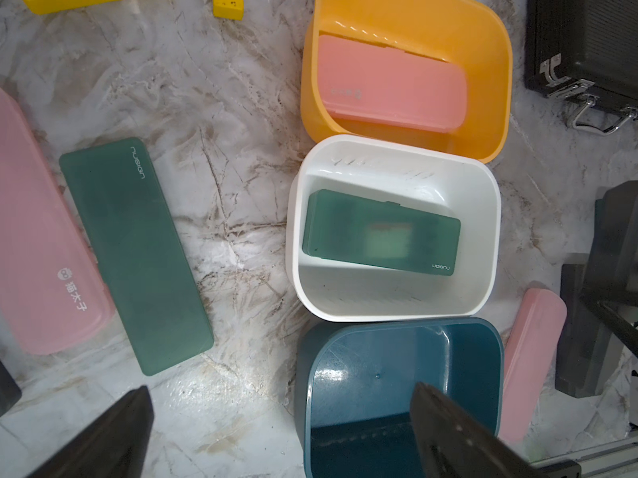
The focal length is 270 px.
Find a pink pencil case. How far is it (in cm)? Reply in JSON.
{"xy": [534, 337], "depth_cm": 39.7}
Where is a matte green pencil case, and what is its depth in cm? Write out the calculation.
Pixel: (356, 230)
Edges: (376, 265), (386, 202)
Apparent size = sqrt((386 - 376)**2 + (265 - 202)**2) = 64 px
Real size ~ 7.0 cm
Distance from the camera = focal length * real size / apparent size = 270 * 7.0 / 64 = 29.5 cm
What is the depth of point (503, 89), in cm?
31.1
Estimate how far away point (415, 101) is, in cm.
32.3
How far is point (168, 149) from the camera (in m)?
0.268
